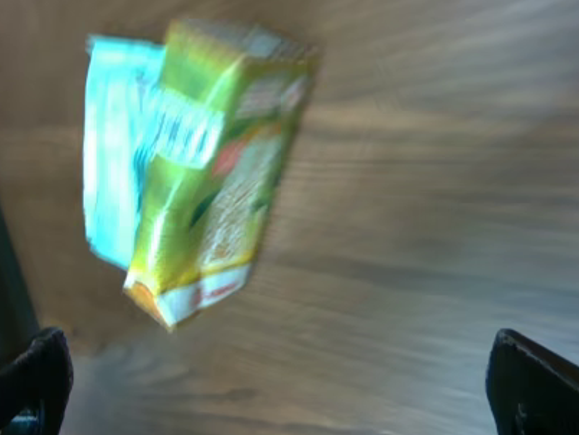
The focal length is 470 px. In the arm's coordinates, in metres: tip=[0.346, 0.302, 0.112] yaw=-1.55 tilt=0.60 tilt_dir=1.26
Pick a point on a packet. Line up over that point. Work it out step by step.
Packet: pixel (192, 162)
Where the gripper would land: (434, 210)
Gap right in the picture ≈ -0.079 m
Gap up in the picture ≈ 0.022 m
Picture right, in the arm's axes = (cos(yaw), sin(yaw)) = (cos(-1.55), sin(-1.55)) = (0.021, -1.000)
Picture up, in the arm's axes = (-sin(yaw), cos(yaw)) = (1.000, 0.021)
Move = gap right × picture right + gap up × picture up = -0.079 × (0.021, -1.000) + 0.022 × (1.000, 0.021) = (0.020, 0.079) m
Goal = tip + move = (0.346, 0.302) + (0.020, 0.079) = (0.366, 0.381) m
Length of the move = √(0.020² + 0.079²) = 0.081 m
Lined up before moving (within 0.02 m)? 0.081 ≥ 0.02, so no
